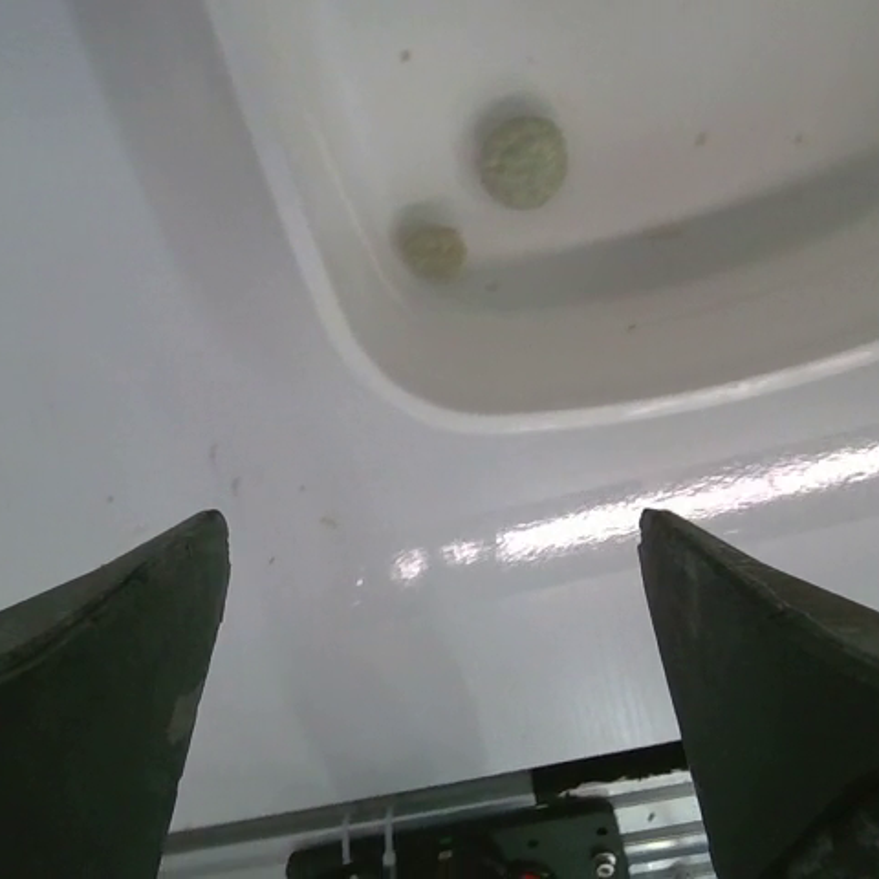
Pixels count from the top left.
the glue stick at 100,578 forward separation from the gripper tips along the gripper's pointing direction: Not visible
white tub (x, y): 713,275
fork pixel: Not found
